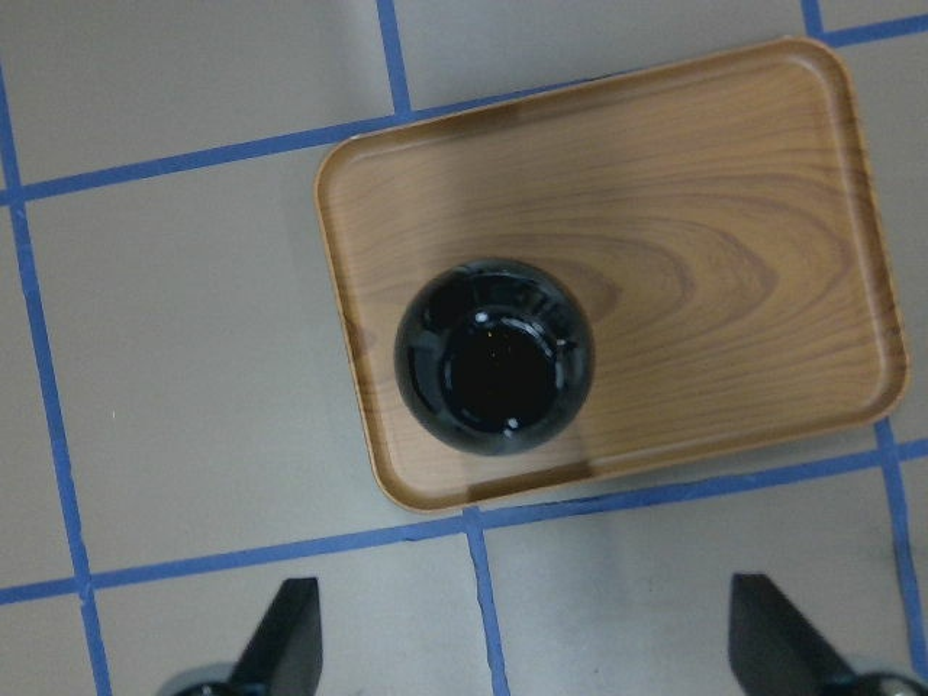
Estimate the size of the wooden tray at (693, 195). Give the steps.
True size ≈ 31.5 cm
Opposite edges: (345, 333), (876, 220)
Size in the image = √((876 - 345)² + (333 - 220)²) = 543 px
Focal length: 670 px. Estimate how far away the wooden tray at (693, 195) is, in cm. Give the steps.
Distance = focal length × true size / size in the image = 670 × 31.5 / 543 = 38.9 cm
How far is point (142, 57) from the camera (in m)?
0.40
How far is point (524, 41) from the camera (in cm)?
39.6
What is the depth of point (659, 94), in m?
0.39
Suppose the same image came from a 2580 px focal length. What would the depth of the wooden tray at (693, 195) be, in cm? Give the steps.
Distance = focal length × true size / size in the image = 2580 × 31.5 / 543 = 149.7 cm
